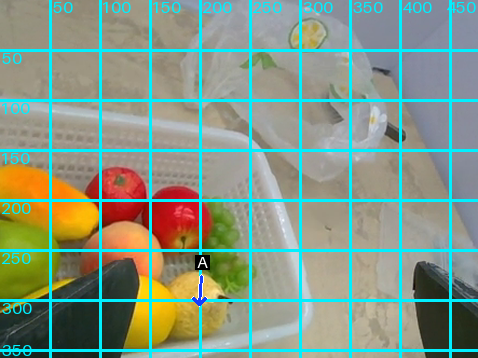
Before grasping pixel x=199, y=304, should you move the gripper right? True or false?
false
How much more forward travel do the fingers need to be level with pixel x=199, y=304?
0.146 meters
